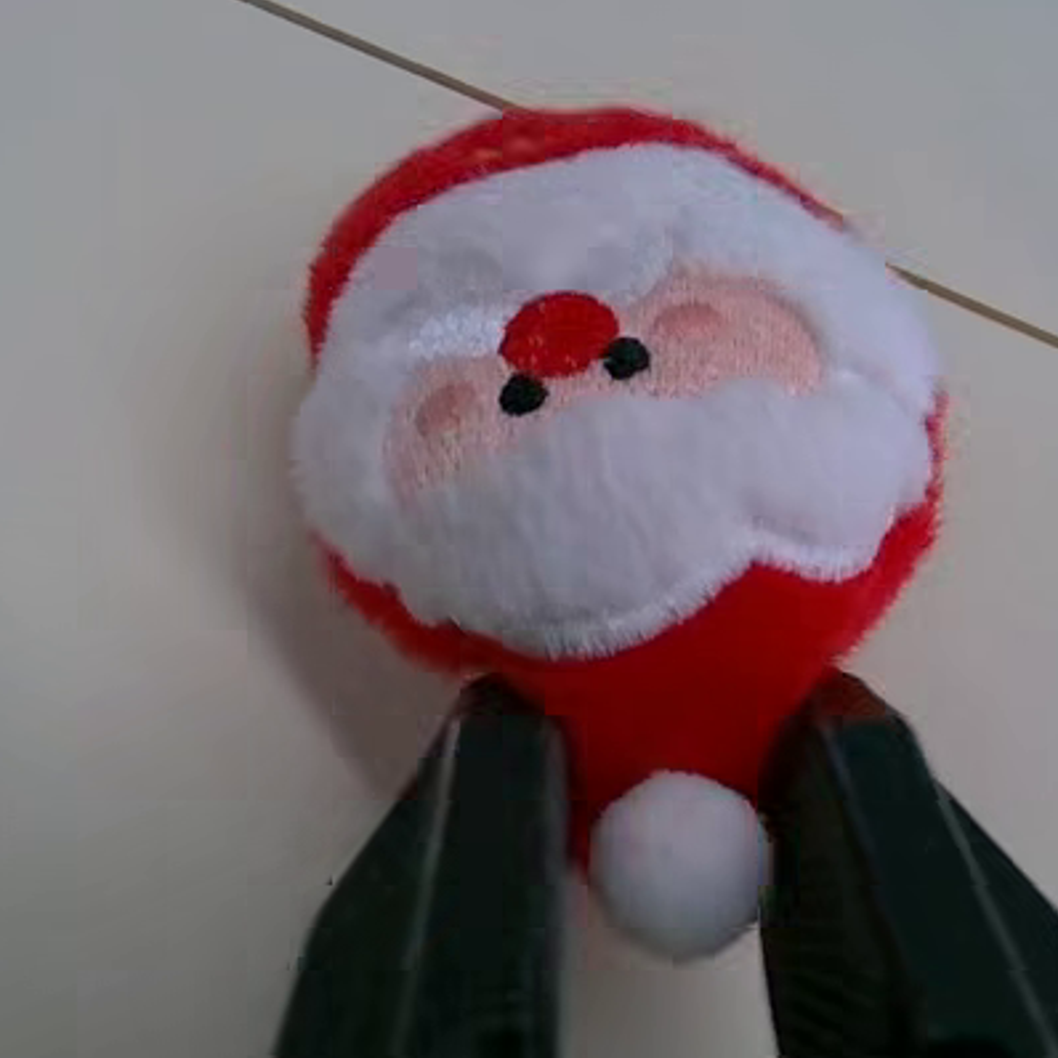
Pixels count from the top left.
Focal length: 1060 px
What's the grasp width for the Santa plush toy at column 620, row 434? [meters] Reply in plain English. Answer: For the Santa plush toy at column 620, row 434, the width is 0.055 m.
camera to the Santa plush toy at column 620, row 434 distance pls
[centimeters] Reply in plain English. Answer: From the lens, the Santa plush toy at column 620, row 434 is about 8.0 cm away.
